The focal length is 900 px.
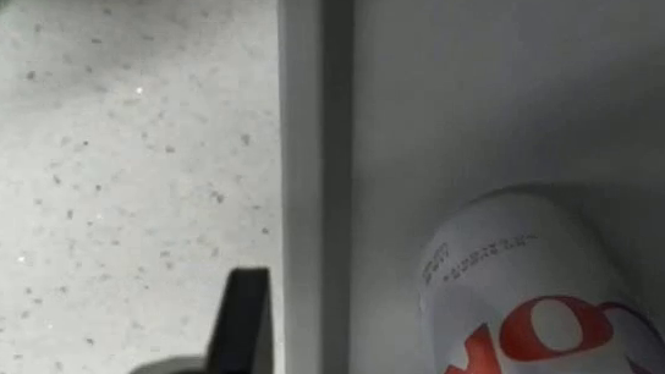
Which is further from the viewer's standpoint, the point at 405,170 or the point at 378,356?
the point at 378,356

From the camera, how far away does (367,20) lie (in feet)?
0.81

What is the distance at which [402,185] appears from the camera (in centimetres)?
26.5

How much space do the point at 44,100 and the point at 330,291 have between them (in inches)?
3.96

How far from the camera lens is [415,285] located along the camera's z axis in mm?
279

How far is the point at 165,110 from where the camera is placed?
0.25 m

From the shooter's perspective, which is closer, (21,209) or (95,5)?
(95,5)

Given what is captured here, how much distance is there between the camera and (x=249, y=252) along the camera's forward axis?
0.888ft

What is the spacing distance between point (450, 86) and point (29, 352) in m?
0.15

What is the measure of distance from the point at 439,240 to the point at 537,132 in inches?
1.67

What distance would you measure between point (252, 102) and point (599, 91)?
0.10 meters

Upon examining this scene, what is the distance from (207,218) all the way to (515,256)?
9.1 cm

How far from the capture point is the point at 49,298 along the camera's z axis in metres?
0.28

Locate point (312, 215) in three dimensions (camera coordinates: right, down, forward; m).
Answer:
(-0.006, 0.009, 0.265)

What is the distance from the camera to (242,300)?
0.468ft

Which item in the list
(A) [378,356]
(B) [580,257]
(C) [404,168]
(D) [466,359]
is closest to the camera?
(D) [466,359]

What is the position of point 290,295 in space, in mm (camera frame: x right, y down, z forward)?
(-13, 33, 276)

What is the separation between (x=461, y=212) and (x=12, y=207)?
13.2cm

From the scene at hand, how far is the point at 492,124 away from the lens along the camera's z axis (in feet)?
0.85

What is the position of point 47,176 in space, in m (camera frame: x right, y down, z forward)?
(-0.082, -0.003, 0.259)

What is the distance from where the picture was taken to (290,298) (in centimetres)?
27.6

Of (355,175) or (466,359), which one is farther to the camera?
(355,175)

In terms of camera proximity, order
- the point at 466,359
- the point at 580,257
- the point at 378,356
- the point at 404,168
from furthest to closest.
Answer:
the point at 378,356, the point at 404,168, the point at 580,257, the point at 466,359
